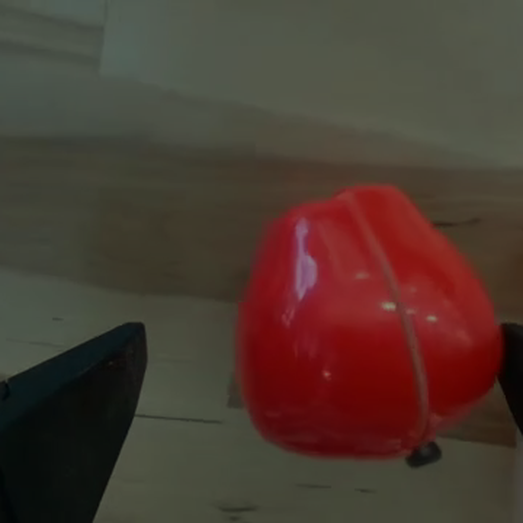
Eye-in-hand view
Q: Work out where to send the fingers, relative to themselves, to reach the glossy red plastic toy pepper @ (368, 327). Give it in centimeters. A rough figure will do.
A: Right by 0 cm, up by 1 cm, back by 2 cm.
